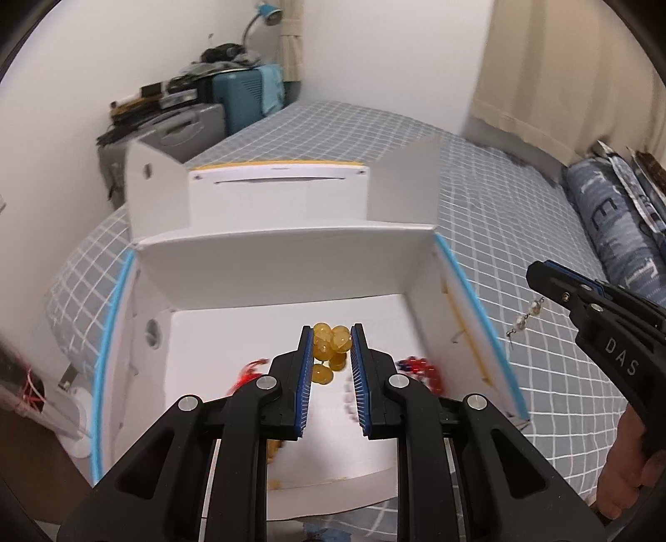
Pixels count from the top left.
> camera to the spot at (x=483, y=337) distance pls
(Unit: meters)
0.201
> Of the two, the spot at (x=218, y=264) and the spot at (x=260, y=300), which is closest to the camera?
spot at (x=218, y=264)
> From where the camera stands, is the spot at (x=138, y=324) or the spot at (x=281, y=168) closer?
spot at (x=138, y=324)
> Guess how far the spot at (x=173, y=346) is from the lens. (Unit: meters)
0.261
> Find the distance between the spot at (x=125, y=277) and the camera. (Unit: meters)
0.181
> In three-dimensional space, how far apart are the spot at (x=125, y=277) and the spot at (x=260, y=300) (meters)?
0.168
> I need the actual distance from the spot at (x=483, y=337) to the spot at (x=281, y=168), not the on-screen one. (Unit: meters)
0.412
